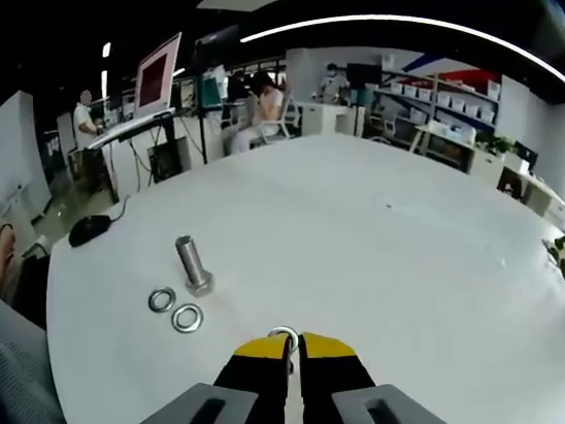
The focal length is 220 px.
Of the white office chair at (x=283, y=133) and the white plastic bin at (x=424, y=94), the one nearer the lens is the white office chair.
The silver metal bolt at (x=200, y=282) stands 2.6 inches high.
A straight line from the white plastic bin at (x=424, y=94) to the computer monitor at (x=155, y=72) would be 209.5 inches long.
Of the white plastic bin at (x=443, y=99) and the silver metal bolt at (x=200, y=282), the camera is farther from the white plastic bin.
